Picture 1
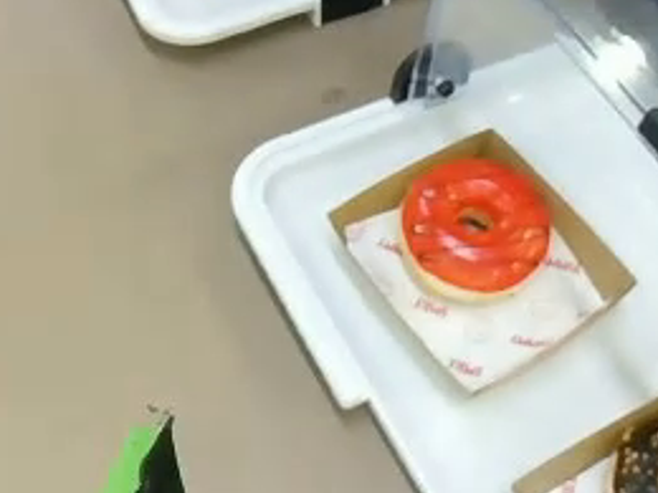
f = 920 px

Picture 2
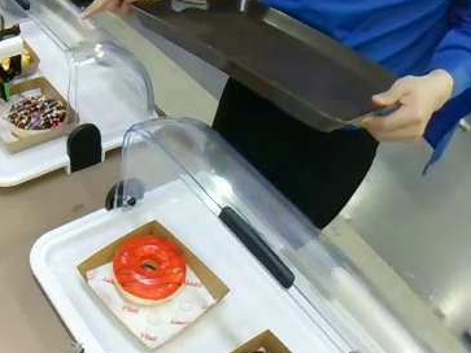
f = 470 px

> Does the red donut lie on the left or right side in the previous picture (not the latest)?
Right
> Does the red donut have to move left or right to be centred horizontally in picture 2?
Right
